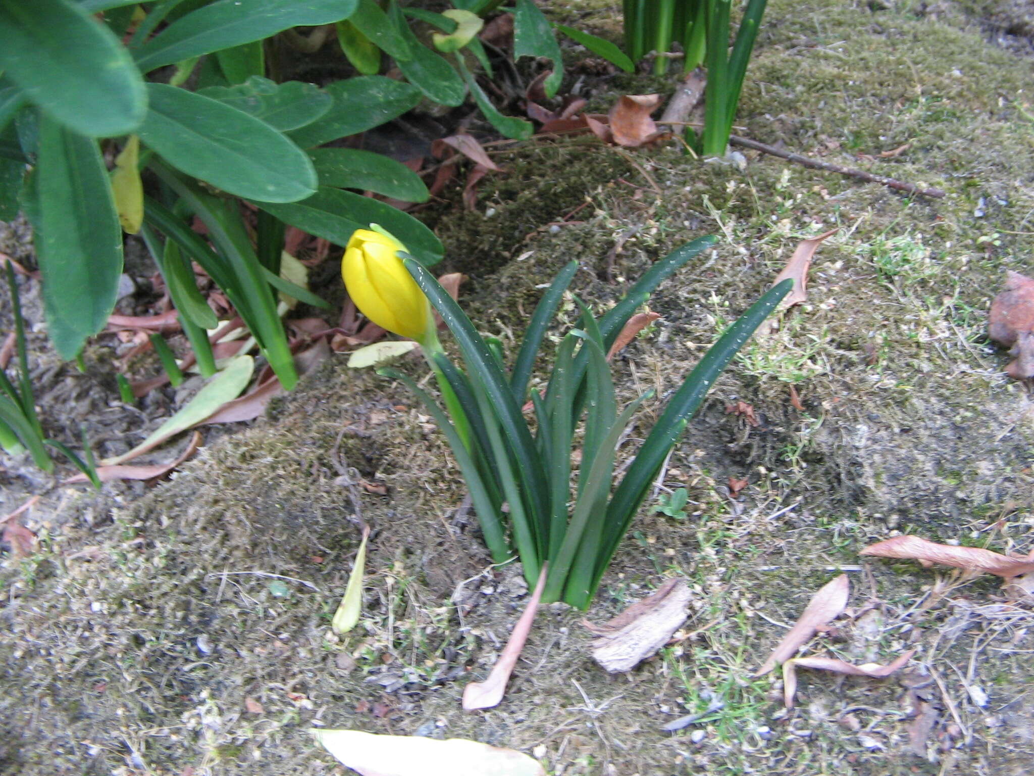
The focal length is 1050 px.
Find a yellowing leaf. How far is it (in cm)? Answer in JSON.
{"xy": [198, 405], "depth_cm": 52.3}
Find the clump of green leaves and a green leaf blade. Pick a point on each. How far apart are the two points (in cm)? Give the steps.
Clump of green leaves: at (554, 429), depth ~ 37.4 cm
Green leaf blade: at (224, 146), depth ~ 36.5 cm
Difference in the image plane ~ 15.1 cm
Depth difference = 37.4 - 36.5 = 0.9 cm
Total distance = sqrt(difference in the image plane**2 + depth difference**2) = sqrt(15.1**2 + 0.9**2) = 15.1 cm
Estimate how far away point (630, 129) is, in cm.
55.0
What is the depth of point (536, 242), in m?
0.528
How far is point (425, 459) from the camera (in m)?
0.458
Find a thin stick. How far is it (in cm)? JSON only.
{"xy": [834, 167], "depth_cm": 53.2}
